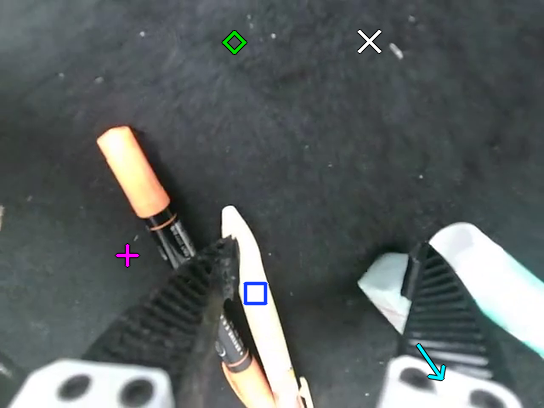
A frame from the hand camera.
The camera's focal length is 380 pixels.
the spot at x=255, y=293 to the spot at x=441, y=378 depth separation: 0.061 meters.
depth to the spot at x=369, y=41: 0.096 meters.
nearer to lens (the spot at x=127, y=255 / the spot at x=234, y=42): The spot at x=234, y=42.
